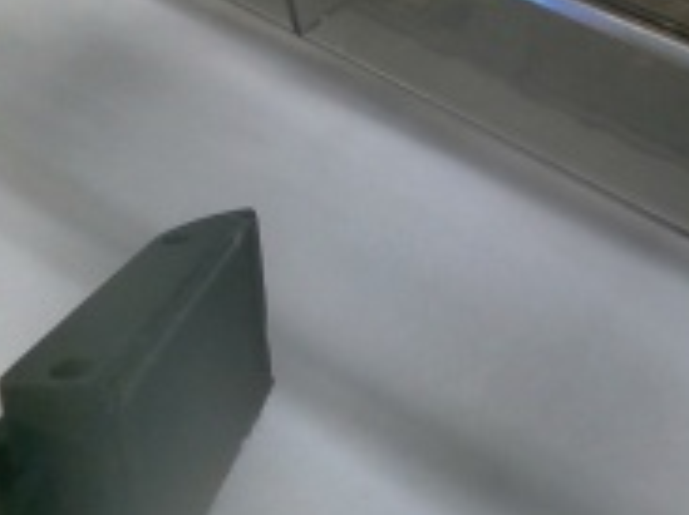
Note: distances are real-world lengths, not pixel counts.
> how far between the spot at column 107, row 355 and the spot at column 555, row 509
102 mm
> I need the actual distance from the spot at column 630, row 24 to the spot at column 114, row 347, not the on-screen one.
61 mm
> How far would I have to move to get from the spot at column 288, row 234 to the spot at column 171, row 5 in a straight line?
96 mm
